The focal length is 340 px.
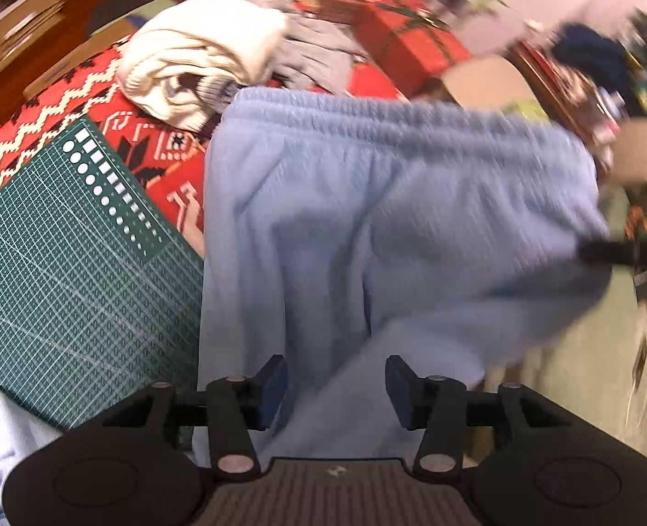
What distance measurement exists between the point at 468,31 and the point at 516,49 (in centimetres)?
49.5

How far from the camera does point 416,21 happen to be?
0.956 metres

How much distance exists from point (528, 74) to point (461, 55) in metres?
0.362

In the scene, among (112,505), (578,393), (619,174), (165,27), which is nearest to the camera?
(112,505)

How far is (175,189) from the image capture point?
1.008ft

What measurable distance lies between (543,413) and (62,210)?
14.84 inches

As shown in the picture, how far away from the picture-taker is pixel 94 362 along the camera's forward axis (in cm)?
24.5

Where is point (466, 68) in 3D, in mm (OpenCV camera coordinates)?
(310, -441, 630)

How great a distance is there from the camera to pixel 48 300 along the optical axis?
239mm

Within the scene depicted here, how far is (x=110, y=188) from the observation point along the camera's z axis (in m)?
0.282

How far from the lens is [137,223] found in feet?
0.939

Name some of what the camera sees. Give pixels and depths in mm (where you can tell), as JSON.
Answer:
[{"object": "green cutting mat", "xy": [62, 263], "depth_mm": 252}, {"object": "black bar", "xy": [636, 253]}, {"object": "light blue fleece pants", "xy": [384, 221]}, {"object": "cream sweater", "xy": [199, 56], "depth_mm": 275}]

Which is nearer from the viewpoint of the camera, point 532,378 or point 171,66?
point 171,66

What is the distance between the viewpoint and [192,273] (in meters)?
0.296

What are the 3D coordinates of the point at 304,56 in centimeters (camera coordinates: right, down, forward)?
(-2.6, -25.0, 36.1)

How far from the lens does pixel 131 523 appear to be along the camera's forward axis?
0.038m

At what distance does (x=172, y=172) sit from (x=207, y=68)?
0.359 ft

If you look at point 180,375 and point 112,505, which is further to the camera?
point 180,375
